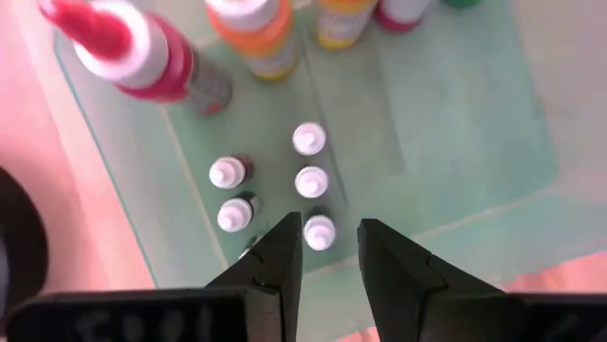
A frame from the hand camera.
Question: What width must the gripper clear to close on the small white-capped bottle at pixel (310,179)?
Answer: roughly 1.8 cm

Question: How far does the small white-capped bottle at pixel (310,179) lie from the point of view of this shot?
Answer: roughly 16.4 cm

